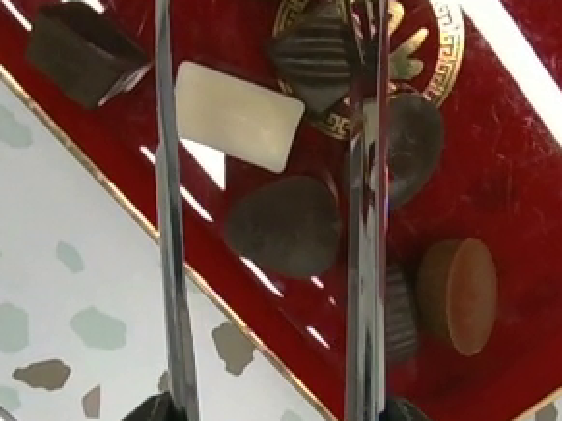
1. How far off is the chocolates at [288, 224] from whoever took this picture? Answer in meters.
0.222 m
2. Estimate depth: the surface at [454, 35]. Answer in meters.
0.228 m
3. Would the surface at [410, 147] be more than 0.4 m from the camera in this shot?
no
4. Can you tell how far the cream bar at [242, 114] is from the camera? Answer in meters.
0.218 m
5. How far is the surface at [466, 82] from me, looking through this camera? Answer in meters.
0.231 m
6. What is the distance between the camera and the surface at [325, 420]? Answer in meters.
0.263 m
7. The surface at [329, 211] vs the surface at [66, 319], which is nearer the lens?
the surface at [329, 211]
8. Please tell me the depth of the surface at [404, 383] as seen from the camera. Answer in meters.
0.255 m
